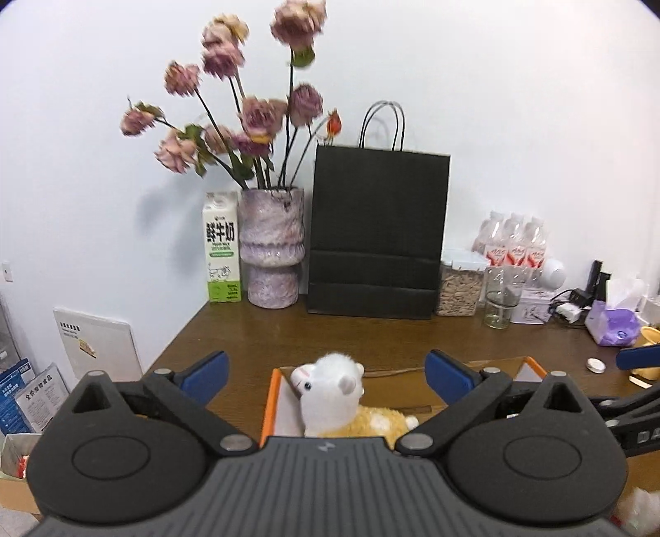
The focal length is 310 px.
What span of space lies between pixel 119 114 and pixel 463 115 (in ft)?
2.841

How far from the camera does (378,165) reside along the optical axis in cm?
53.3

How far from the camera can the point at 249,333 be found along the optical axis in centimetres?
53.5

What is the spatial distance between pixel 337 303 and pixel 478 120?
1.703 feet

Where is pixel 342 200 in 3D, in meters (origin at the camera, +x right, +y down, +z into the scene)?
(0.028, -0.139, 0.557)

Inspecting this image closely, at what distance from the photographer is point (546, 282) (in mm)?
626

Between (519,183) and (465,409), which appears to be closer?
(465,409)

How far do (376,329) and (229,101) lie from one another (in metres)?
0.587

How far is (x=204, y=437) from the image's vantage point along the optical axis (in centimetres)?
6.0

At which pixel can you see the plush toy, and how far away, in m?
(341,397), 0.253 m

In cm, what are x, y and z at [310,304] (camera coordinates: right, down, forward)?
(-3.3, 5.6, 61.5)

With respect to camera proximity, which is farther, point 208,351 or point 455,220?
point 455,220

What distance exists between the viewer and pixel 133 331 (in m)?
0.815

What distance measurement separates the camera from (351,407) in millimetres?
262

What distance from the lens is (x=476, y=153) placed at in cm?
60.1

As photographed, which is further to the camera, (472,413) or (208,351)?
(208,351)

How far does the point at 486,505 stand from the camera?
37mm

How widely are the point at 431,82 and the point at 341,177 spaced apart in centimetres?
31.9
